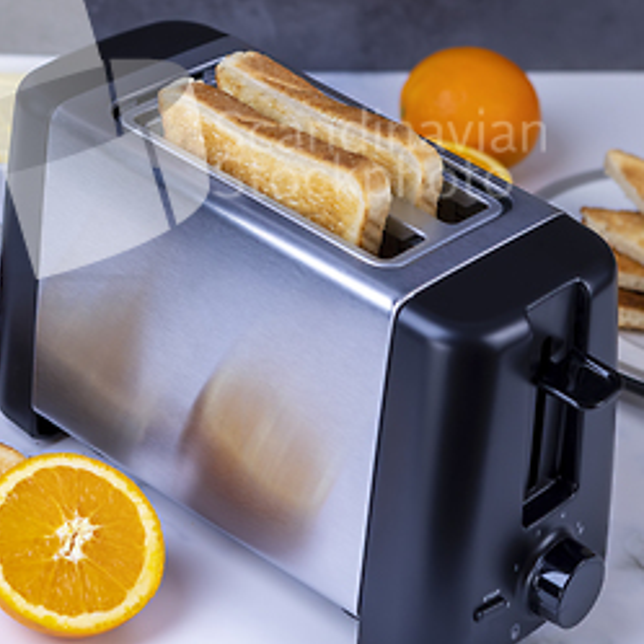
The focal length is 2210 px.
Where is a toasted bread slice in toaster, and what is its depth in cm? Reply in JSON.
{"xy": [280, 161], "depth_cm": 83.3}
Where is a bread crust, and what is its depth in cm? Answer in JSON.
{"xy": [337, 125], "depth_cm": 86.2}
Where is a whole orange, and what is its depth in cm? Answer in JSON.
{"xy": [474, 102], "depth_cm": 112.4}
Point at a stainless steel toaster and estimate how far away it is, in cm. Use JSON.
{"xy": [314, 360], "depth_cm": 80.3}
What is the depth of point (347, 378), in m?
0.793
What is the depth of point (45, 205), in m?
0.886
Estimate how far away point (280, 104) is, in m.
0.878
